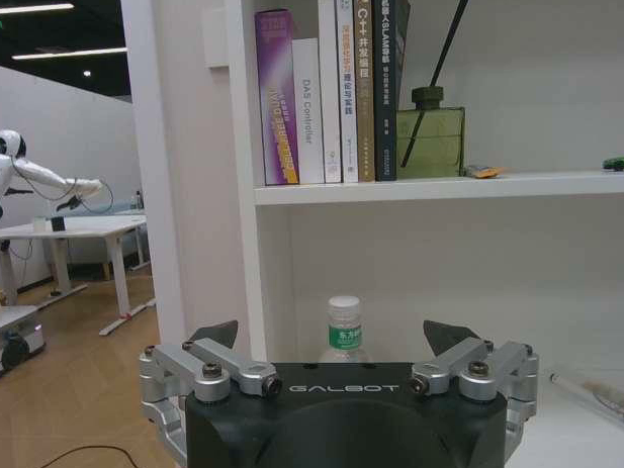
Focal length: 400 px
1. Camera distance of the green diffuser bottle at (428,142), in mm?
The camera is 524 millimetres from the green diffuser bottle at (428,142).
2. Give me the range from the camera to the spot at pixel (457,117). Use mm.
510 millimetres.
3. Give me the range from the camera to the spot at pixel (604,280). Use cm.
Somewhere near 65.4 centimetres.
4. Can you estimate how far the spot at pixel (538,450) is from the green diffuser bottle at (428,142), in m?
About 0.423 metres, straight-line.
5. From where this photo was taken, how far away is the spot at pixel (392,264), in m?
Depth: 0.684 metres.
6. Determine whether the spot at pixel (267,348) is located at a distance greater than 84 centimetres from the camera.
Nope.
